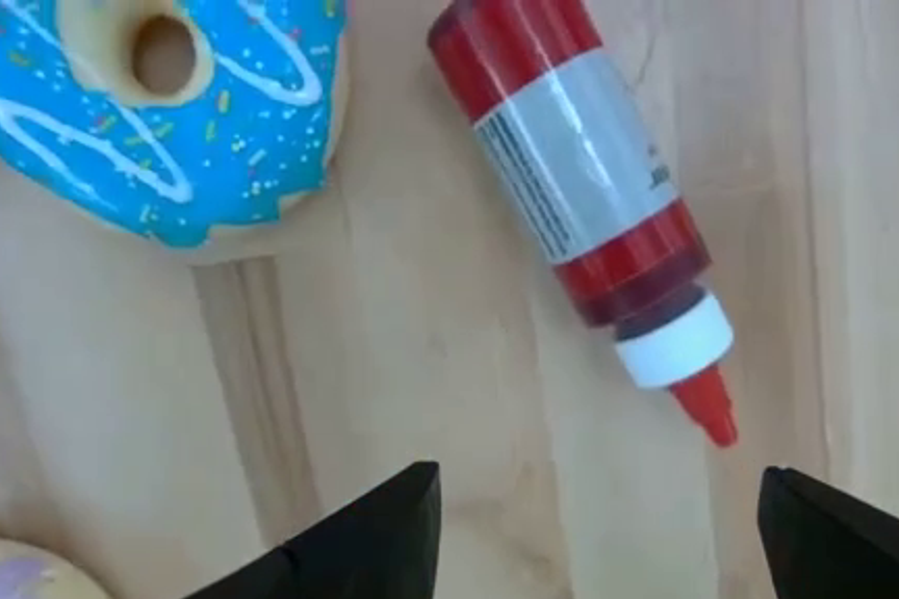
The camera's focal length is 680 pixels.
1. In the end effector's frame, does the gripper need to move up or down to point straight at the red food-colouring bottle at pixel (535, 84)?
To aim directly at the red food-colouring bottle at pixel (535, 84), the end effector must shift, in its own frame, up.
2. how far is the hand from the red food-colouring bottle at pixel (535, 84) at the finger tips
Distance from the claw tips to the red food-colouring bottle at pixel (535, 84) is estimated at 0.086 m.
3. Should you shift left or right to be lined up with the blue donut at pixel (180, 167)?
Horizontally, the blue donut at pixel (180, 167) is offset from the gripper to the left.
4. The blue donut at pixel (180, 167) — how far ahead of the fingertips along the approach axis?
For the fingertips to be even with the blue donut at pixel (180, 167), the arm must advance 0.056 m.
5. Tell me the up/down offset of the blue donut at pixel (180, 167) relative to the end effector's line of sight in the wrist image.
In the end effector frame, the vertical misalignment between the approach axis and the blue donut at pixel (180, 167) is 0.048 m up.
